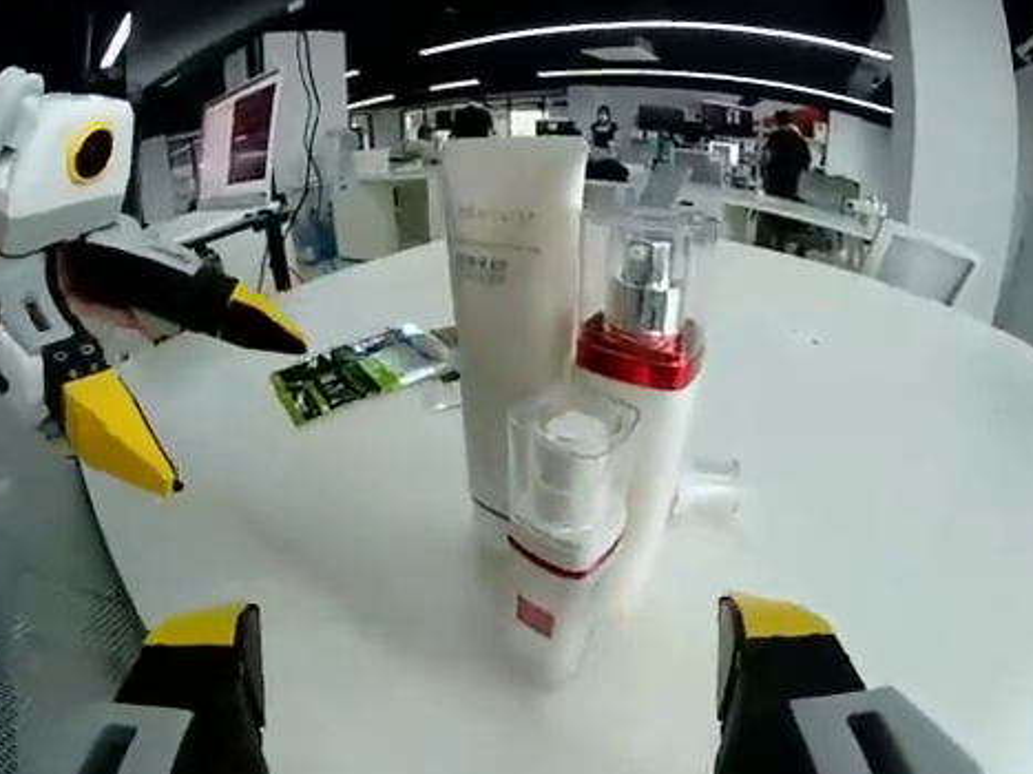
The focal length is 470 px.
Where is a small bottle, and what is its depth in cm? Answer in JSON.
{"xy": [571, 432], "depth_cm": 11.3}
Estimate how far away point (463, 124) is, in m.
4.084
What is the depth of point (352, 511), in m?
0.259
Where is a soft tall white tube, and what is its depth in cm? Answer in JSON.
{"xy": [512, 189], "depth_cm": 14.4}
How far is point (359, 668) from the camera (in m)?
0.172
